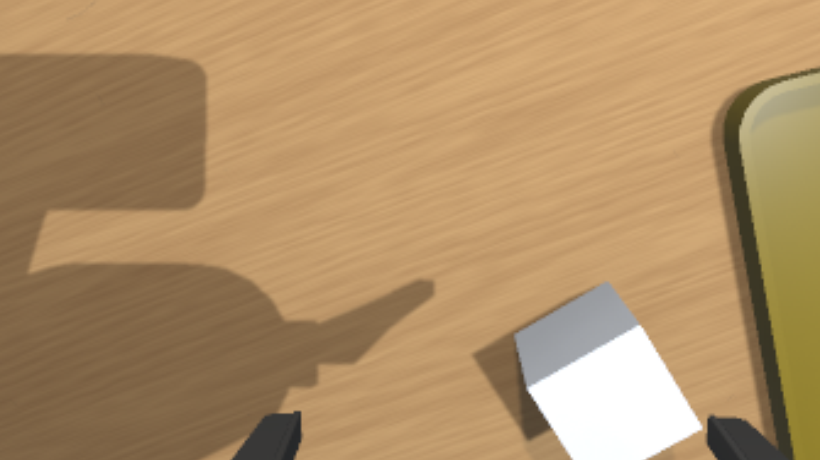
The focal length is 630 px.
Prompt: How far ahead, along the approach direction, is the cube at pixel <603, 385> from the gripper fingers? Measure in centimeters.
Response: 8.6cm

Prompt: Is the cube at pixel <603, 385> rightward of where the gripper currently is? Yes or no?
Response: yes

